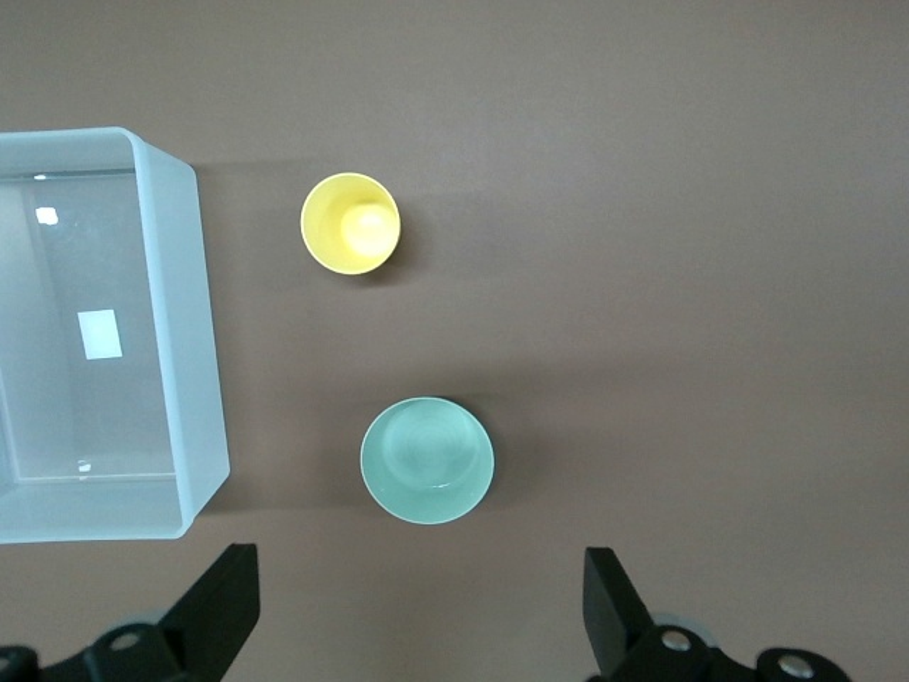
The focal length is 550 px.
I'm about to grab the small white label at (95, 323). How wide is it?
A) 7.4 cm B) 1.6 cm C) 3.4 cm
C
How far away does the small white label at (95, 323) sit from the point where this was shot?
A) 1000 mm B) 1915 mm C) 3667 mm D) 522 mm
D
